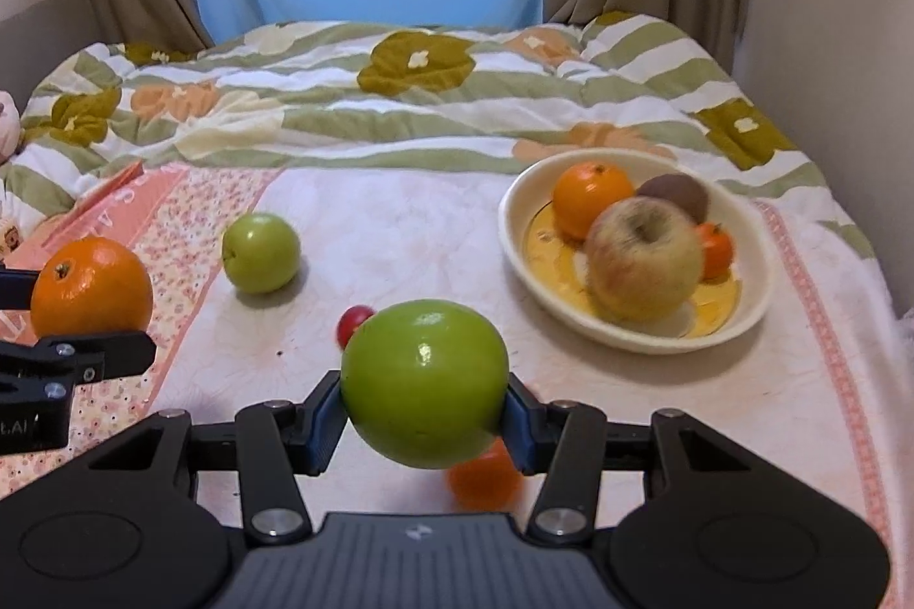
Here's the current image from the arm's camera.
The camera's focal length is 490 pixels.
The camera is separated from the brown kiwi by 0.316 meters.
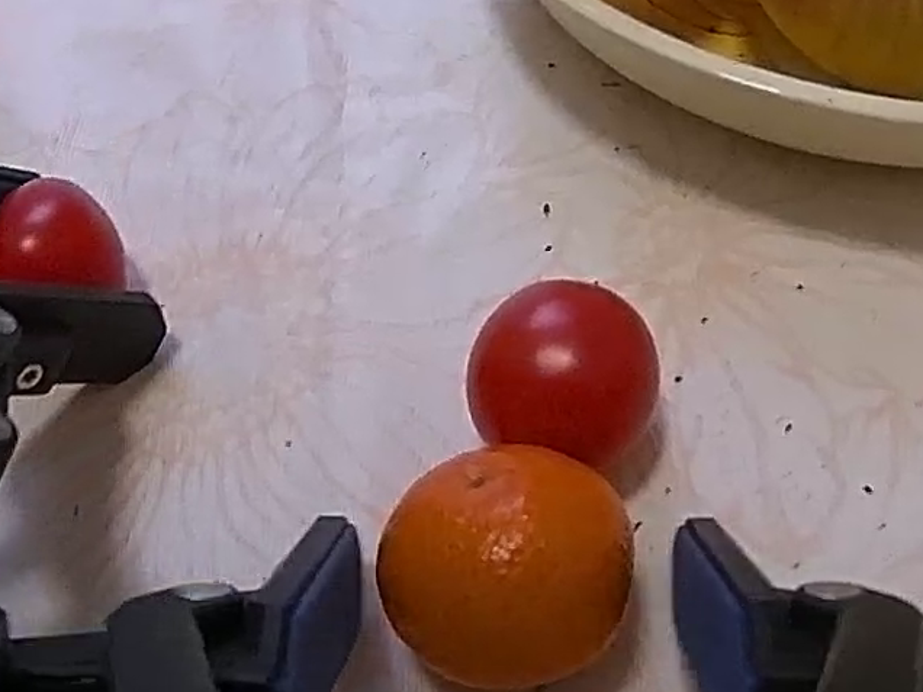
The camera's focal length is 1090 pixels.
The camera is separated from the small orange fruit seen at (504, 556) by 0.128 meters.
